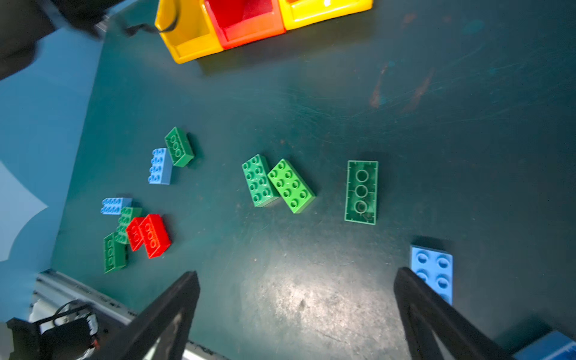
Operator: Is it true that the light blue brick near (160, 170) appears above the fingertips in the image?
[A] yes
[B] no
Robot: [A]
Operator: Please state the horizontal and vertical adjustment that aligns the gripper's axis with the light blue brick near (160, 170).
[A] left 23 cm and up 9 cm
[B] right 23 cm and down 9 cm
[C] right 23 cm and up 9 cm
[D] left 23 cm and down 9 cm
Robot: [D]
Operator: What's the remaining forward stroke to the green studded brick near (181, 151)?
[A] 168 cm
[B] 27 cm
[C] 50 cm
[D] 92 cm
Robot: [B]
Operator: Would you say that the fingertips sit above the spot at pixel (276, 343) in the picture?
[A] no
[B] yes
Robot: [B]
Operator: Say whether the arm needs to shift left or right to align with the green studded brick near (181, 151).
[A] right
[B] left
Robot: [B]
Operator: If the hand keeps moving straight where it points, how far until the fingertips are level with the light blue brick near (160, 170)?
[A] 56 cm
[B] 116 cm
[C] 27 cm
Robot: [C]
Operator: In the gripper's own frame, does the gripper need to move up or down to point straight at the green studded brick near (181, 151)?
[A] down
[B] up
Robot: [A]
